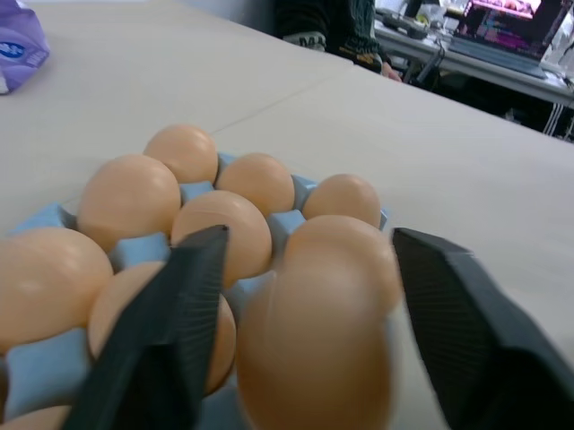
> gripper aperture needed for the egg located at (130,199)? Reply in plain English.
My estimate is 45 mm.
> Camera-to-egg located at (130,199) range? Reply in plain English.
Its depth is about 151 mm.
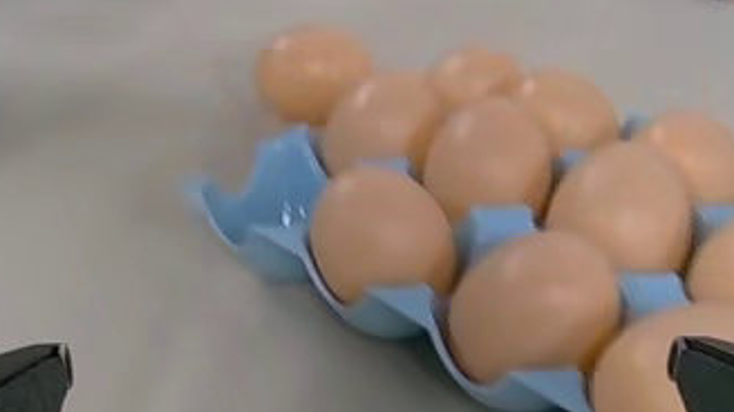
> Camera-to-egg located at (535,305) range? Reply in plain English.
Its depth is about 220 mm.
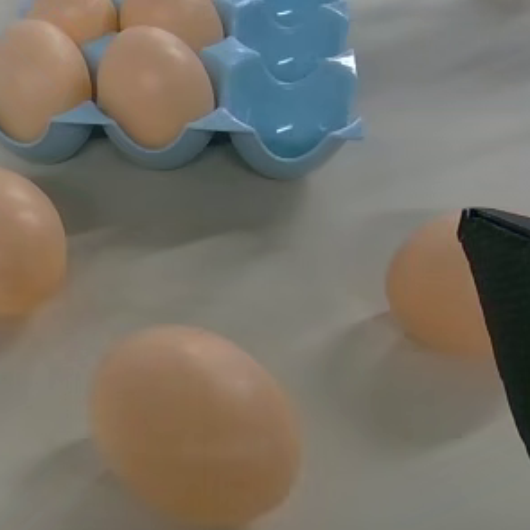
> Camera-to-egg located at (196,430) range? Reply in plain English.
Its depth is about 140 mm.
